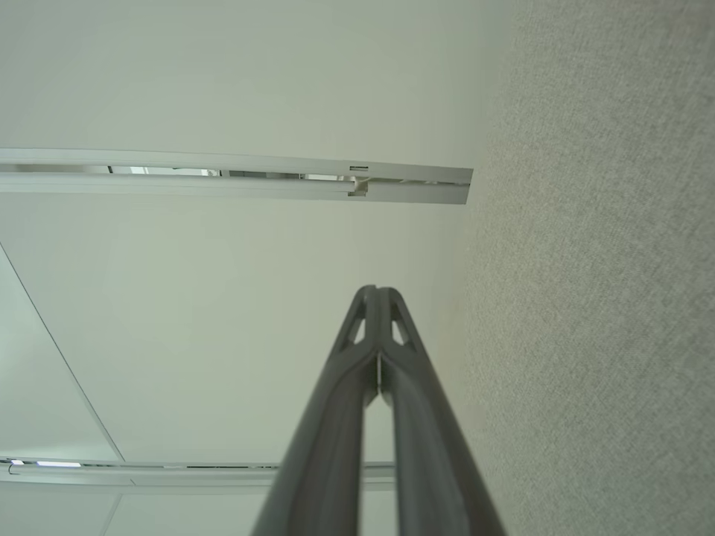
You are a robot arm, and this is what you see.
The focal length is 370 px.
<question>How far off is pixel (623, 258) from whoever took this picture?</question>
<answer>Its depth is about 6.7 in.</answer>
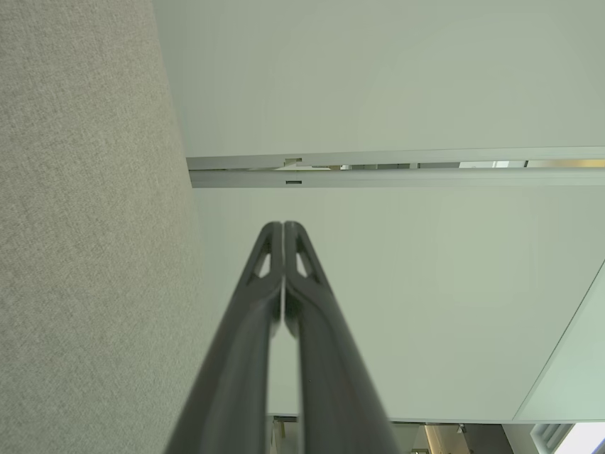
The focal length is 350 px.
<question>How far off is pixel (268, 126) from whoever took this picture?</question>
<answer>Its depth is about 27.1 in.</answer>
